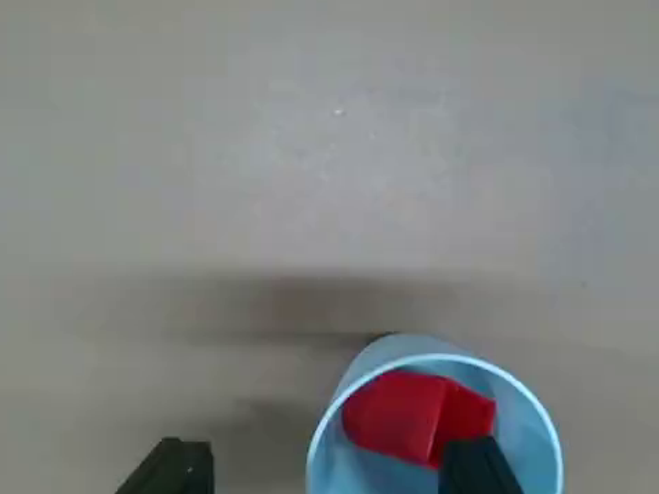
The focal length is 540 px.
Query: what is distance of the red block near (416, 414) to the camera
Result: about 7.2 inches
Query: what is distance of the point at (235, 91) to the camera
Result: about 9.0 inches
Query: what is distance of the point at (183, 66) to the camera
Result: about 9.0 inches
Query: what is distance of the point at (238, 471) to the camera
Result: about 9.3 inches
Query: what is distance of the point at (332, 24) to the camera
Result: about 8.9 inches
Query: what is distance of the point at (609, 294) to the camera
Result: about 9.0 inches
Query: is the camera less than 20 inches away from the point at (119, 381)
(Y/N)
Result: Y
